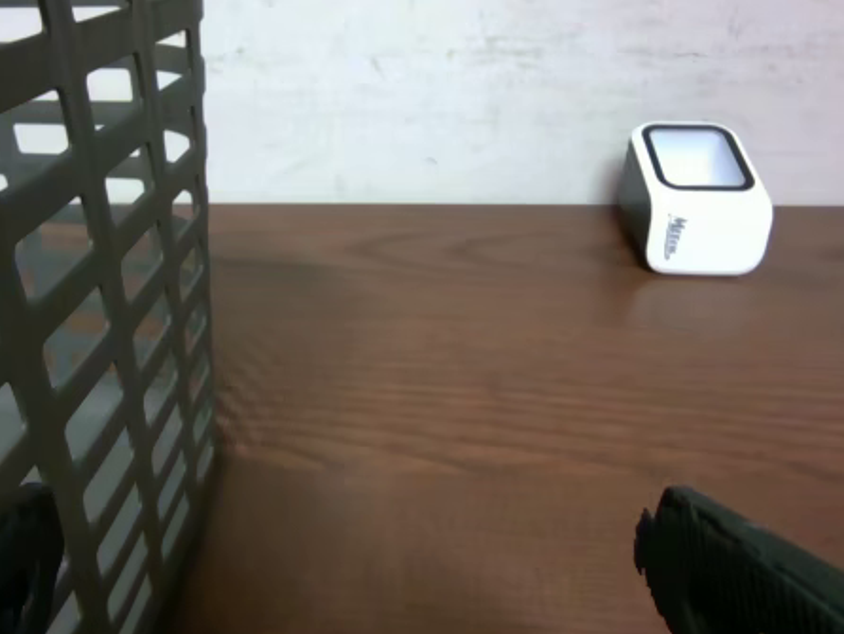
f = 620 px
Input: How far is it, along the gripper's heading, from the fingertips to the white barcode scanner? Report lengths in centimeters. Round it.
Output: around 37 cm
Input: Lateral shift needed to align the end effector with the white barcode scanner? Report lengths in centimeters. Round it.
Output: 25 cm right
